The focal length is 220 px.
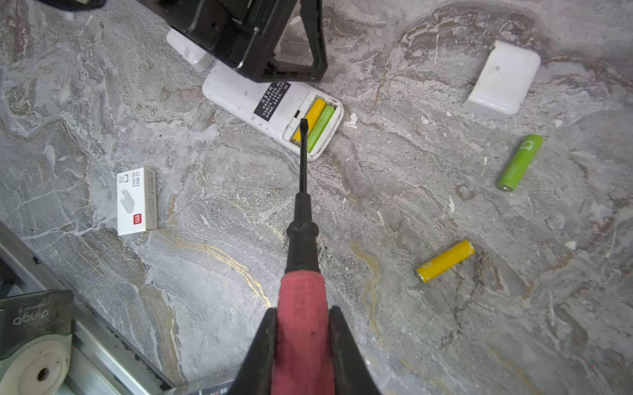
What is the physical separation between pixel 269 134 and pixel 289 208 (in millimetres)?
64

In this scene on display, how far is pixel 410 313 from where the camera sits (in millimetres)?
168

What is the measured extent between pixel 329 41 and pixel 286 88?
0.07 m

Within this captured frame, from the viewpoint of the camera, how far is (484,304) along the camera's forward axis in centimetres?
16.1

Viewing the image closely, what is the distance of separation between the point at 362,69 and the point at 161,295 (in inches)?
10.64

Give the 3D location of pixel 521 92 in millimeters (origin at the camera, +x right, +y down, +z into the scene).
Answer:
(168, -71, 168)

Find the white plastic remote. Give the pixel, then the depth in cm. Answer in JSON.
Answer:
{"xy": [246, 99], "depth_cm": 20.2}

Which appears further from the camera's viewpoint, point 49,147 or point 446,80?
point 49,147

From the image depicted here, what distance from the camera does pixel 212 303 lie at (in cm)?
19.5

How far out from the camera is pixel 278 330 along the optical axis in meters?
0.08

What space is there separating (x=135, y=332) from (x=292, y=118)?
0.23 meters

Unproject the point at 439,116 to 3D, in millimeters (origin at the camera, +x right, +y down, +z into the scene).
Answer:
(117, -61, 186)

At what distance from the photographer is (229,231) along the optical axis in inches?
7.99

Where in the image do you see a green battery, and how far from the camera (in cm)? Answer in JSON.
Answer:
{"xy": [520, 162], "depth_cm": 16.2}

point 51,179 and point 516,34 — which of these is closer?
point 516,34

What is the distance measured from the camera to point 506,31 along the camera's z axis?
187mm

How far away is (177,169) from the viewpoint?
0.22 meters

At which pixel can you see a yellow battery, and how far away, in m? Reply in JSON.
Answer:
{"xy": [445, 260], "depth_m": 0.161}

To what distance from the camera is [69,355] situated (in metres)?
0.21

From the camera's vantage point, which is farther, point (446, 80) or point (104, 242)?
point (104, 242)
